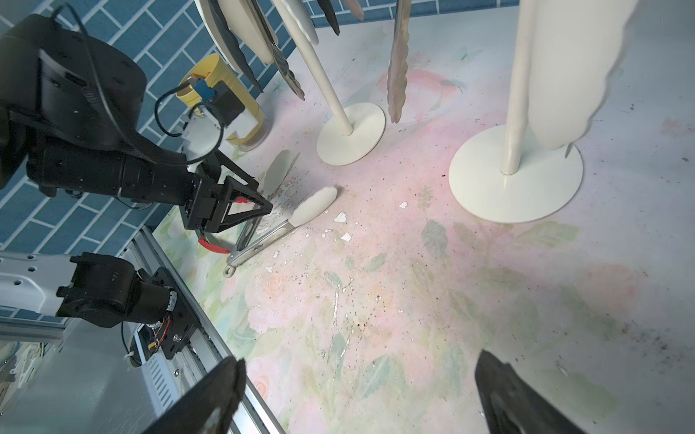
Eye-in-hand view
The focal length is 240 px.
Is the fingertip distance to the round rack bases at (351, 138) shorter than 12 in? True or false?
False
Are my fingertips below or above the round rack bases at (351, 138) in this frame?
Below
